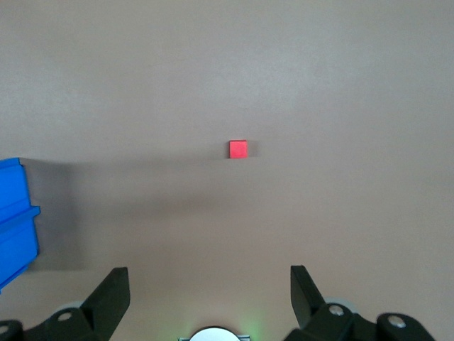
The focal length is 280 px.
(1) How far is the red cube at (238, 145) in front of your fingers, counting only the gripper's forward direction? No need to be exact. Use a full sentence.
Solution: The remaining forward travel before the fingers are even with the red cube at (238, 145) is 0.42 m.
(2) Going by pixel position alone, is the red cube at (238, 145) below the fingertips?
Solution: No.
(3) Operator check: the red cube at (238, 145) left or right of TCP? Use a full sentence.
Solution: To reach the red cube at (238, 145), the hand has to go right.
